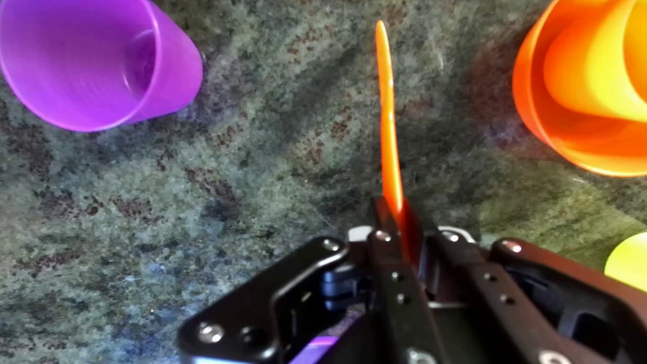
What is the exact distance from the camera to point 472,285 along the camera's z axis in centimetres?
9.4

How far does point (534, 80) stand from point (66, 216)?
0.340 meters

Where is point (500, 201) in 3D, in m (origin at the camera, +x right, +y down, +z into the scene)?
(0.122, 0.013, 0.261)

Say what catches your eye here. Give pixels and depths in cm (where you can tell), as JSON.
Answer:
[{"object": "orange spoon", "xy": [387, 121]}, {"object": "purple cup", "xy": [101, 66], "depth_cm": 23.0}]

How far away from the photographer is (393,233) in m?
0.132

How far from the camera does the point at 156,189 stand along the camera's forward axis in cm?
26.7

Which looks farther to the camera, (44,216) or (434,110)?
(44,216)

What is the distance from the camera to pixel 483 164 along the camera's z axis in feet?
0.842

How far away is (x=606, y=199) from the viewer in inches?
10.15

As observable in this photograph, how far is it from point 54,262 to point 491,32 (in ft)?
1.154

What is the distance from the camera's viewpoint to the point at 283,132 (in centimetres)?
25.8

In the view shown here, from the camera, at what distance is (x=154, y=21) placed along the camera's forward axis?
0.166 meters

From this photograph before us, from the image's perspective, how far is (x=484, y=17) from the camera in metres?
0.241

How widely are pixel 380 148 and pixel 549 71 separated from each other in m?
0.113

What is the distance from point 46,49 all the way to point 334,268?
0.189m

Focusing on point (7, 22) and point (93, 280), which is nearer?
point (7, 22)

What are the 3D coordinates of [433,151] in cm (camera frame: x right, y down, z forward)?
(7.4, -2.2, 25.6)

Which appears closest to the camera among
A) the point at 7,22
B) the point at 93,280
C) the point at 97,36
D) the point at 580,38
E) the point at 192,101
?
the point at 7,22
